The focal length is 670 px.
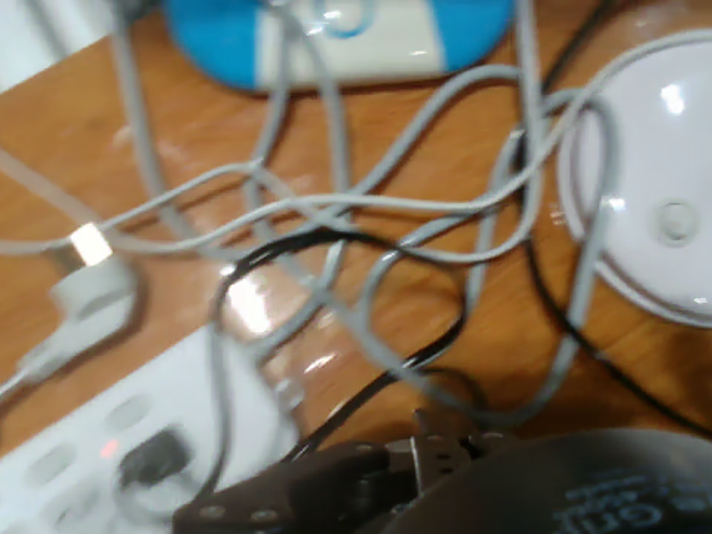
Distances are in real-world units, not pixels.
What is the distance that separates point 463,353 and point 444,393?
2.3 cm

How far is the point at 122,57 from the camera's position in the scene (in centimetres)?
33.4

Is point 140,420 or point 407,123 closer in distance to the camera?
point 140,420

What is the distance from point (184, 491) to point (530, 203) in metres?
0.206

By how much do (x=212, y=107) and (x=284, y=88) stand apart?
0.045m

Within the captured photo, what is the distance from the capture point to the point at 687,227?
12.24 inches

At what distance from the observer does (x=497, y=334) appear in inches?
13.18

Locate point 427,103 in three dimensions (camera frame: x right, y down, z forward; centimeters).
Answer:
(3.4, -7.9, 32.4)

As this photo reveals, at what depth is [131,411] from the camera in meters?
0.298

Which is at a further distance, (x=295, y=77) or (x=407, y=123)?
(x=407, y=123)

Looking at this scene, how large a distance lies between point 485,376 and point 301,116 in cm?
15.9

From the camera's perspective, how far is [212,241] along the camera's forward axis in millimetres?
329

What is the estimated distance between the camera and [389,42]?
12.46 inches

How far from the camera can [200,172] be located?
1.102 ft

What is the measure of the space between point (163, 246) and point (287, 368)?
8.4 centimetres

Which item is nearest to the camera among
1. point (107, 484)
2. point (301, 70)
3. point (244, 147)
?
point (107, 484)

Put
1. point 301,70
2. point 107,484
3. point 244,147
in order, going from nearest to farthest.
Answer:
point 107,484, point 301,70, point 244,147

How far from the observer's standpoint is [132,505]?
0.963 ft

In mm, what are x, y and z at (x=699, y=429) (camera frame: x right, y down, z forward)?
(163, 77, 329)

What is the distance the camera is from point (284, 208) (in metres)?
0.313

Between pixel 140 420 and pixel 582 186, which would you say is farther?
pixel 582 186

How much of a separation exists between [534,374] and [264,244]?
0.481 feet

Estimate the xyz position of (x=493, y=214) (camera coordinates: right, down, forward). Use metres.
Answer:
(0.067, -0.026, 0.334)
